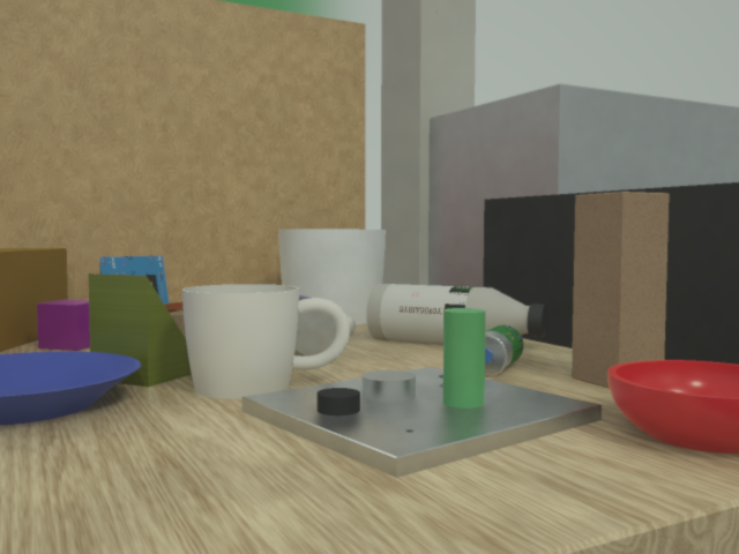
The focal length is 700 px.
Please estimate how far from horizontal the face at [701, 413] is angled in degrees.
77
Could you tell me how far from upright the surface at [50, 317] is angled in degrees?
0
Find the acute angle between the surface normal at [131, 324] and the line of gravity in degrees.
90
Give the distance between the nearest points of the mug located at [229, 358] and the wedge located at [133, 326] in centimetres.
2.3
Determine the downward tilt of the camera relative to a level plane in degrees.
4
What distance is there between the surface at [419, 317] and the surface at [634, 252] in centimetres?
23.8
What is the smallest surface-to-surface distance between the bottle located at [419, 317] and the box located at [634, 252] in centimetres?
9.7
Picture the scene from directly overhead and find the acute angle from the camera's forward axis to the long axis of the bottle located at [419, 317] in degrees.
65
